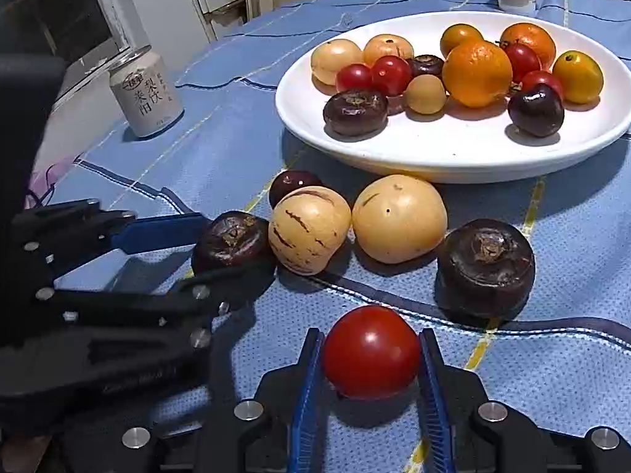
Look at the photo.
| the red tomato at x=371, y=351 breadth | 3 centimeters |
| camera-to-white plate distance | 22 centimeters |
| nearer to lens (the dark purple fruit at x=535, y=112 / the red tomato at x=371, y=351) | the red tomato |
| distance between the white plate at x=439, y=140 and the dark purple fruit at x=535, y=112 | 6 centimeters |
